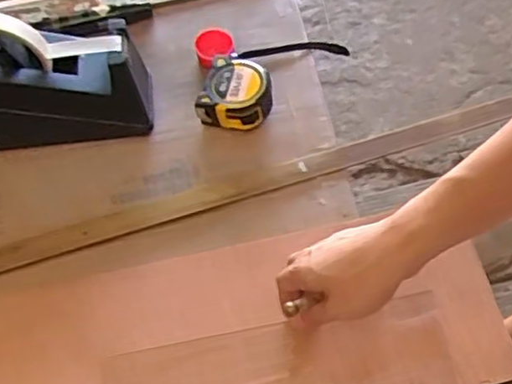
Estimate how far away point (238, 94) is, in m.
0.619
